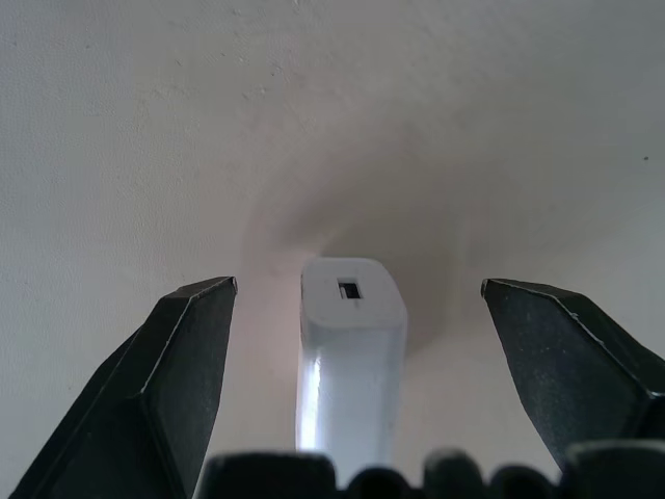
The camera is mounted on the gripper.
(1) If you stretched a string from the surface at (409, 236) straight to the surface at (421, 31), how long would it be? I need it in mm. Reply in plain English.
Solution: Roughly 53 mm in a straight line.
(2) Distance of the surface at (421, 31) from the lens? I need it in mm. Reply in plain English.
Solution: Looks like 101 mm.
(3) Is the surface at (409, 236) less than 60 mm from the camera?
Solution: no
(4) Report the depth value at the surface at (290, 43). I need it in mm. Reply in plain English.
Solution: Approximately 102 mm.
(5) how far away is the surface at (99, 85) from the camera in this shot
I need it in mm. Reply in plain English.
Solution: 103 mm, roughly.
